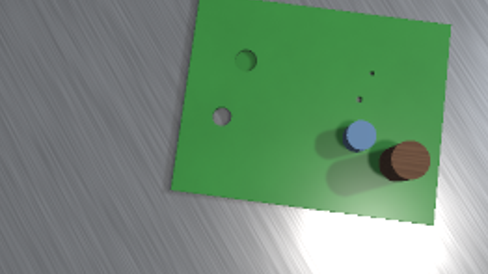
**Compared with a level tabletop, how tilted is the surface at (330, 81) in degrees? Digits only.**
0

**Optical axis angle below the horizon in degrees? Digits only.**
84

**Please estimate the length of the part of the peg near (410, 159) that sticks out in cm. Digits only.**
5.2

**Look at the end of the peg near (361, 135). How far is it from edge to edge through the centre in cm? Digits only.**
2.3

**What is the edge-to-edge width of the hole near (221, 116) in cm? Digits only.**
1.6

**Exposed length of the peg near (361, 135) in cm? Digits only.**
2.7

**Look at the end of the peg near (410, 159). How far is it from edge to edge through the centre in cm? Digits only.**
2.9

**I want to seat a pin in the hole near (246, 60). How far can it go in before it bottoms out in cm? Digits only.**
0.6

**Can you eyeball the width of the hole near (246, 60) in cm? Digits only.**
1.9

